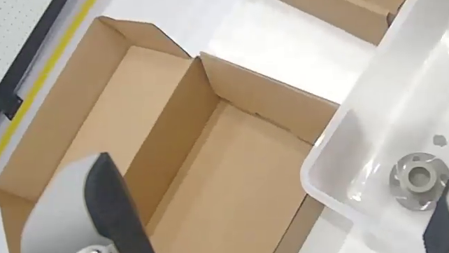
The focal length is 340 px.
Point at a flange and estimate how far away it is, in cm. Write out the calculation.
Position in the image: (417, 172)
Edges: (404, 206), (430, 154)
Size in pixels = sqrt((430 - 404)^2 + (206 - 154)^2) = 58 px
Real size ≈ 5.3 cm
Depth = focal length * real size / size in pixels = 340 * 5.3 / 58 = 31.1 cm
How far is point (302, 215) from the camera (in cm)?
32.2
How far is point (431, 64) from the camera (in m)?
0.341
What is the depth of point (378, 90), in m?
0.303
